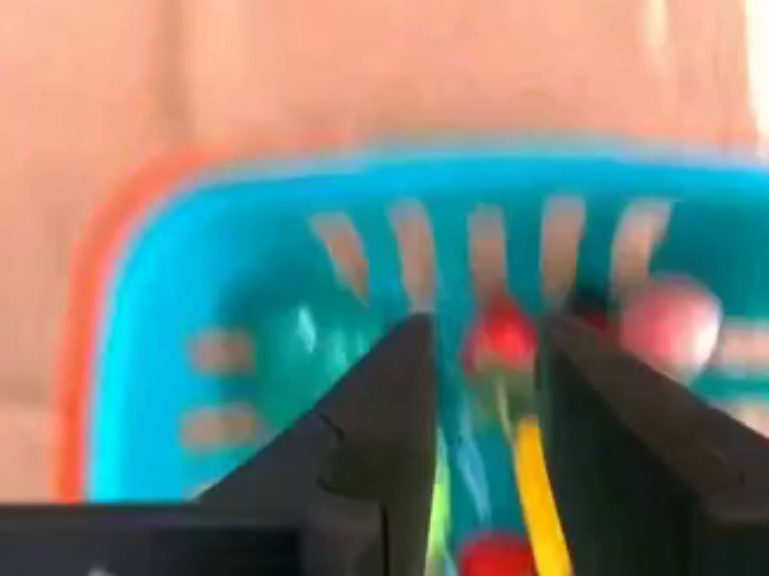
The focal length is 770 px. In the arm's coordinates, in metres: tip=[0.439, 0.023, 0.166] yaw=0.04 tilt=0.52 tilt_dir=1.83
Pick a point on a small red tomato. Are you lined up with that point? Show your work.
Small red tomato: pixel (497, 567)
Spot straight below the gripper: (510, 332)
Gap right in the image ≈ -0.005 m
Gap up in the image ≈ -0.080 m
Image right, in the arm's axes = (cos(yaw), sin(yaw)) = (cos(0.04), sin(0.04)) = (0.999, 0.040)
Image up, in the arm's axes = (-sin(yaw), cos(yaw)) = (-0.040, 0.999)
Move = gap right · image right + gap up · image up = -0.005 · (0.999, 0.040) + (-0.080) · (-0.040, 0.999) = (-0.002, -0.080) m
New position = tip + move = (0.439, 0.023) + (-0.002, -0.080) = (0.437, -0.057) m
Length of the move = √((-0.002)² + (-0.080)²) = 0.080 m
Lined up (within 0.02 m)? 0.080 ≥ 0.02, so no
